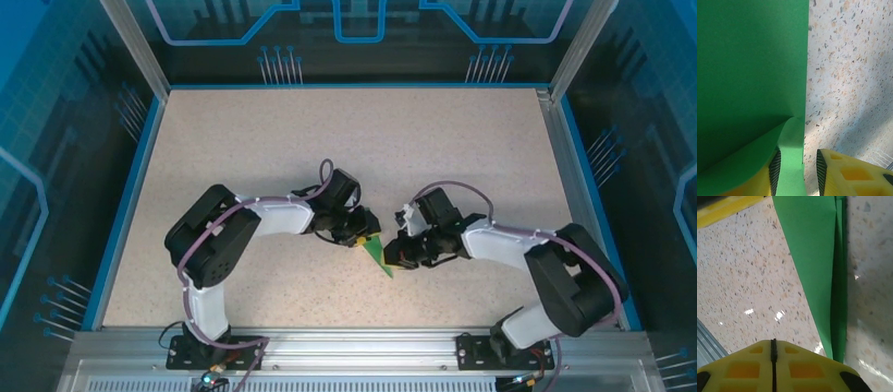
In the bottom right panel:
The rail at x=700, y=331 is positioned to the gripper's left.
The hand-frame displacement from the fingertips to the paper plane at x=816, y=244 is 2.1 cm right, 4.3 cm up and 2.8 cm forward.
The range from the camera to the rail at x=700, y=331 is 31.9 cm.
